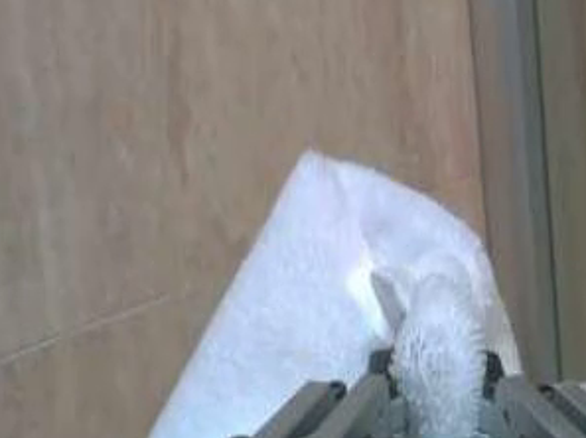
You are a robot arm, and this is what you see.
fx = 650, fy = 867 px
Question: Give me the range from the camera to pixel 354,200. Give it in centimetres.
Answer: 23.8 centimetres

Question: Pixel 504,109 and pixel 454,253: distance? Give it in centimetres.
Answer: 28.1 centimetres

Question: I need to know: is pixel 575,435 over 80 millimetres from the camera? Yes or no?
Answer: yes

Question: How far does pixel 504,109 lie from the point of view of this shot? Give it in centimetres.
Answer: 46.7 centimetres

